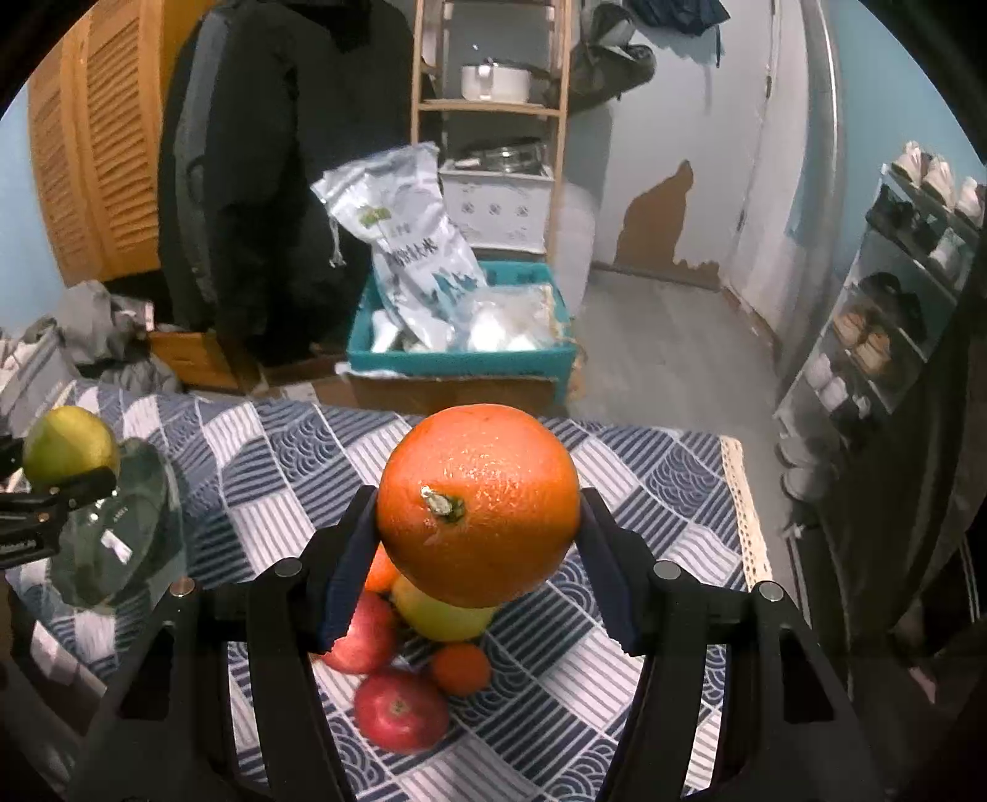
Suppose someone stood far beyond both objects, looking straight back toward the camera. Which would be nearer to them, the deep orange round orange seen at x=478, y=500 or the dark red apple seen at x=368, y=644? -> the dark red apple
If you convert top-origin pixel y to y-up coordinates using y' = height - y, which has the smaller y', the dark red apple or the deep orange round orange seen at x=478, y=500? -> the dark red apple
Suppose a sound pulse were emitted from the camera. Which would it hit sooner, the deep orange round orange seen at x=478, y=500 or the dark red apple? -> the deep orange round orange
